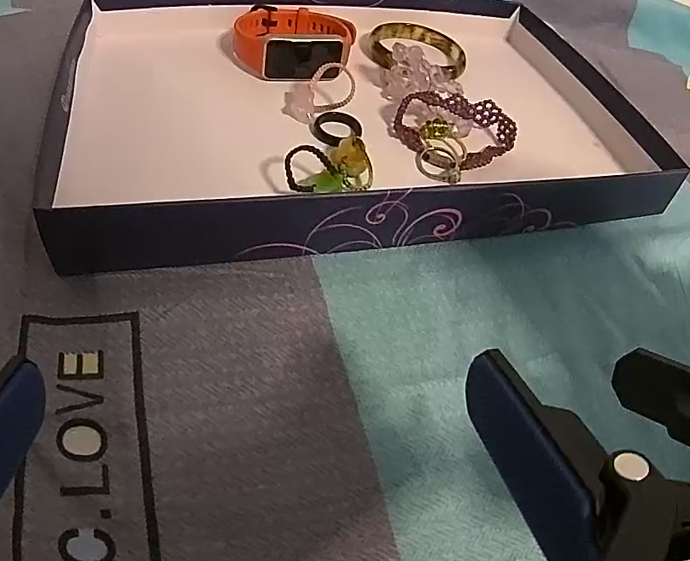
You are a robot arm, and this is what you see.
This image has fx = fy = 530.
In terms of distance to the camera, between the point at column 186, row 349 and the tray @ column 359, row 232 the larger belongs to the tray @ column 359, row 232.
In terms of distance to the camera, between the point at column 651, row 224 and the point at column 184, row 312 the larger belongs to the point at column 651, row 224.
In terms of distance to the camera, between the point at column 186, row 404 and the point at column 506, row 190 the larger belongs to the point at column 506, row 190.
